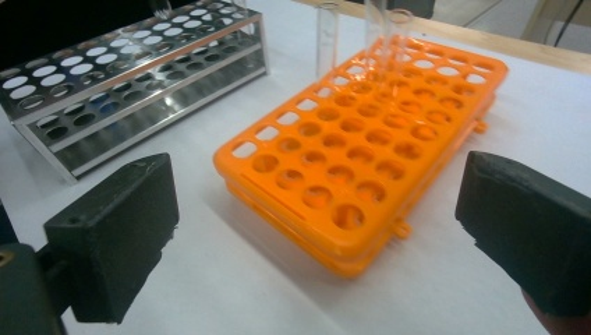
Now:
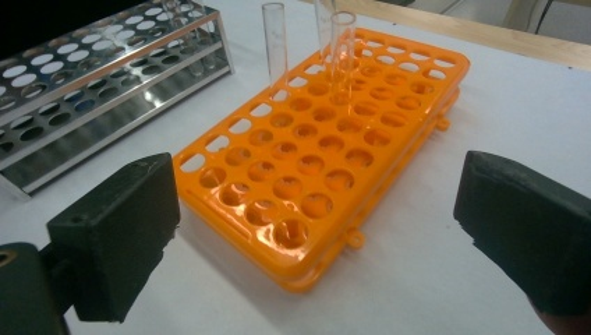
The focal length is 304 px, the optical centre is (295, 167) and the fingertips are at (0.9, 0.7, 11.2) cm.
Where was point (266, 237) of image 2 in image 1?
[323, 219]
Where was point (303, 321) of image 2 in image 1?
[351, 307]
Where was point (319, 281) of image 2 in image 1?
[366, 269]
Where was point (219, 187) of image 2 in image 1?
[272, 173]
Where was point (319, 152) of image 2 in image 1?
[368, 144]
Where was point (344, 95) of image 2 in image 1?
[388, 93]
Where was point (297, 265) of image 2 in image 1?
[354, 247]
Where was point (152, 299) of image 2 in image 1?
[199, 279]
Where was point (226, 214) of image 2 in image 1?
[281, 197]
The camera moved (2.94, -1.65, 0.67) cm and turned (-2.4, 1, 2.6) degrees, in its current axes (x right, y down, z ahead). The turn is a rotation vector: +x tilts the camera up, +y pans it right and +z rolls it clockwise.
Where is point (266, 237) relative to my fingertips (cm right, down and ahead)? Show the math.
In image 1: (323, 219)
Lens distortion: small
Without the rotation = (323, 219) rotated by (2.4, -1, -2.6) degrees = (320, 205)
Parallax in x = 320 - 266 = 54 px
Pixels from centre = 320 - 295 = 25 px
Depth = (focal length * move right - pixels from centre * move ahead) / parallax = (304 * 2.94 - 25 * 0.67) / 54 = (893.76 - 16.75) / 54 = 877.01 / 54 = 16.2 cm
Right of the camera = (x - centre x) * depth / focal length = (266 - 295) * 16.2 / 304 = -1.5 cm
Down from the camera = (y - centre y) * depth / focal length = (237 - 167) * 16.2 / 304 = 3.7 cm
Offset = (right, down, depth) - fingertips = (-1.5, 3.7, 16.2) - (0.9, 0.7, 11.2) = (-2.4, 3.0, 5.0) cm
Would closing now pinch that exact spot? no
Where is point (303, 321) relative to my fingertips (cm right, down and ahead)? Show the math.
In image 1: (351, 307)
Lens distortion: small
Without the rotation = (351, 307) rotated by (2.4, -1, -2.6) degrees = (350, 289)
Parallax in x = 350 - 303 = 47 px
Pixels from centre = 350 - 295 = 55 px
Depth = (focal length * move right - pixels from centre * move ahead) / parallax = (304 * 2.94 - 55 * 0.67) / 47 = (893.76 - 36.85) / 47 = 856.91 / 47 = 18.2 cm
Right of the camera = (x - centre x) * depth / focal length = (303 - 295) * 18.2 / 304 = 0.5 cm
Down from the camera = (y - centre y) * depth / focal length = (321 - 167) * 18.2 / 304 = 9.2 cm
Offset = (right, down, depth) - fingertips = (0.5, 9.2, 18.2) - (0.9, 0.7, 11.2) = (-0.4, 8.5, 7.0) cm
Would closing now pinch that exact spot? no
